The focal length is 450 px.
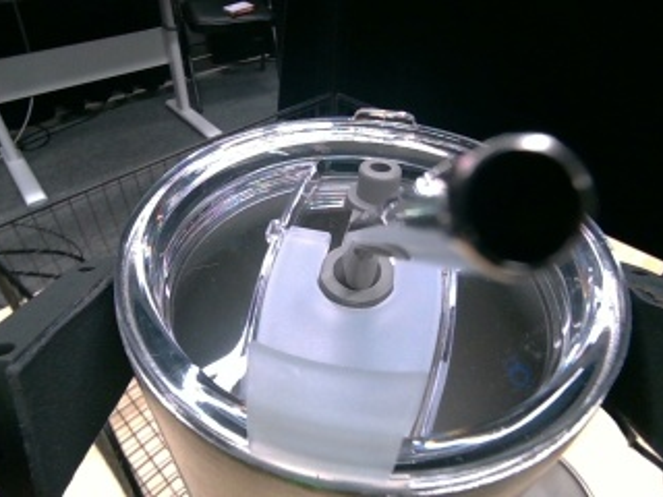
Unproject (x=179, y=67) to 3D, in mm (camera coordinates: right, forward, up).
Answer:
(-702, 2035, 835)

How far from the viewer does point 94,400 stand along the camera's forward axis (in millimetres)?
74

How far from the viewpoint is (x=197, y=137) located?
2004 millimetres

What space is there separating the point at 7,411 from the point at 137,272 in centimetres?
2.9

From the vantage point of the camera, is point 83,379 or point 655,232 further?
point 655,232

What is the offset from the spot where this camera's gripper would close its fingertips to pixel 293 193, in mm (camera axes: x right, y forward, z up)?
(-15, 3, 22)

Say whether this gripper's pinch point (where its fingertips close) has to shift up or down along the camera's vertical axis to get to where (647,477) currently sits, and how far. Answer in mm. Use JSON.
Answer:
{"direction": "down", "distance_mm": 162}

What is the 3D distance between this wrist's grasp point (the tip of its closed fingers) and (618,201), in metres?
0.847

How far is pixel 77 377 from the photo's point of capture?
6.9 cm

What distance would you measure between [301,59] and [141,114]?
111.1 cm

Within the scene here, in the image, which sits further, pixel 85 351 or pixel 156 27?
pixel 156 27

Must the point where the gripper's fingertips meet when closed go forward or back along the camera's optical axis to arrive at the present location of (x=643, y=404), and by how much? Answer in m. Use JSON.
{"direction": "back", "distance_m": 0.038}

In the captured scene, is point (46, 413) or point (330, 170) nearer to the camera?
point (46, 413)

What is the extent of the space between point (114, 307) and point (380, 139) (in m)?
0.084

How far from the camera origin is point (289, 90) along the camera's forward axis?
1.585 m

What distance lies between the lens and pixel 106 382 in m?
0.077

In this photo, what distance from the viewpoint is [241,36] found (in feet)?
8.427

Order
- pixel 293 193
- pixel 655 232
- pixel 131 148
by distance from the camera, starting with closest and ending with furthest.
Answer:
pixel 293 193 → pixel 655 232 → pixel 131 148

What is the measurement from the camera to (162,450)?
32.8 centimetres

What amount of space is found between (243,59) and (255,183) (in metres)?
2.830

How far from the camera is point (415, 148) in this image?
0.129 m

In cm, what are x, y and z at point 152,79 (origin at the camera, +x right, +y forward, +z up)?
(-97.1, 238.9, 91.6)

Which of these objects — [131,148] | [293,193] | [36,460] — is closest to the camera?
[36,460]

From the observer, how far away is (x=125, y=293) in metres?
0.076

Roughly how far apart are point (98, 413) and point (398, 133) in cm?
10.2

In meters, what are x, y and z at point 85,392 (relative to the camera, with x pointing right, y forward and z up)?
(-0.040, 0.072, -0.024)

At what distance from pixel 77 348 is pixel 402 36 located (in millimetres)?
1125
